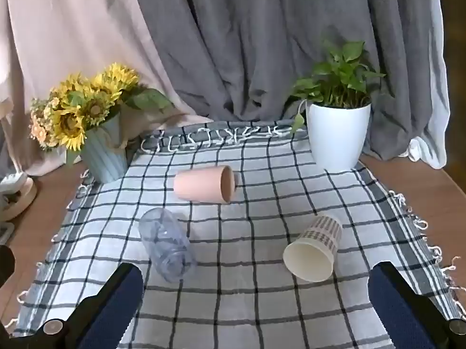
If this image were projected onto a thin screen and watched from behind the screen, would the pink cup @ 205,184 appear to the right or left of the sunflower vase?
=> Left
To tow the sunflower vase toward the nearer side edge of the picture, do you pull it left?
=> Yes
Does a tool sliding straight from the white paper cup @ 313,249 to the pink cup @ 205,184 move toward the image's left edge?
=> Yes
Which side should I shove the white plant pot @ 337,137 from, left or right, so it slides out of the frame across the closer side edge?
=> Left
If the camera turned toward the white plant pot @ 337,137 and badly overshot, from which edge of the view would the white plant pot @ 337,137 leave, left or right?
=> Left
